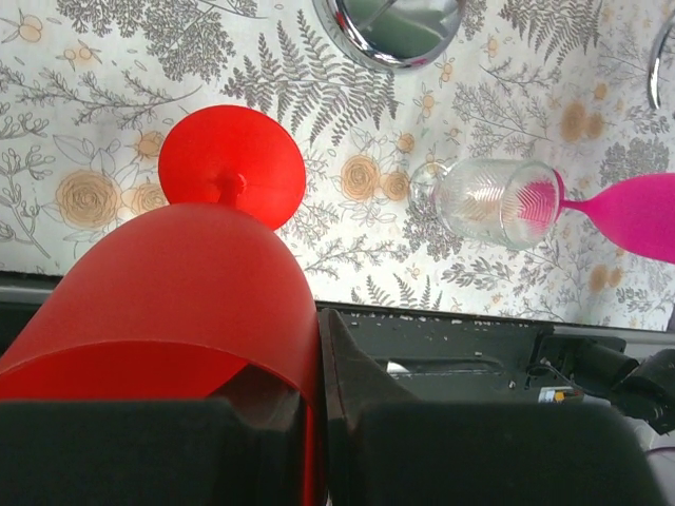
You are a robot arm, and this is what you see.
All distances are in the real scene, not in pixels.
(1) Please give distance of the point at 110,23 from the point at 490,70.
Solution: 33.9 centimetres.
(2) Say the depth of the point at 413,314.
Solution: 46.7 centimetres.
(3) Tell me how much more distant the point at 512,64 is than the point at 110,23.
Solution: 17.4 centimetres.
